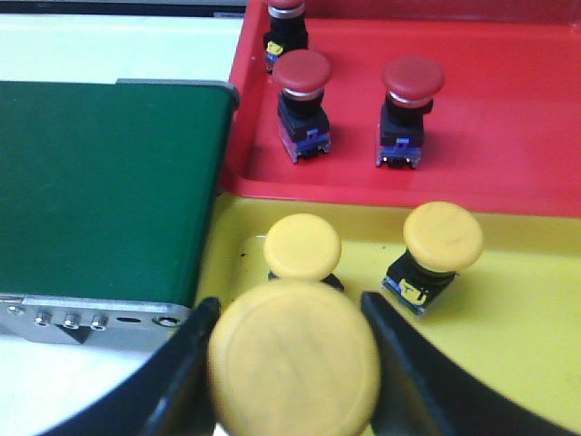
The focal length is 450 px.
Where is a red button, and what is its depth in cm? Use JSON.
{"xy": [301, 70], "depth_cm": 28.6}
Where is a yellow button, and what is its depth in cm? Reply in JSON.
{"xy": [293, 358], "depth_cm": 8.6}
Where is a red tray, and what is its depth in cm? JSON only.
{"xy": [501, 152], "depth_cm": 33.9}
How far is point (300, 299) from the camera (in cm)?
9.1
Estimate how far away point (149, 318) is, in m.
0.216
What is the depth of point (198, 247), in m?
0.234
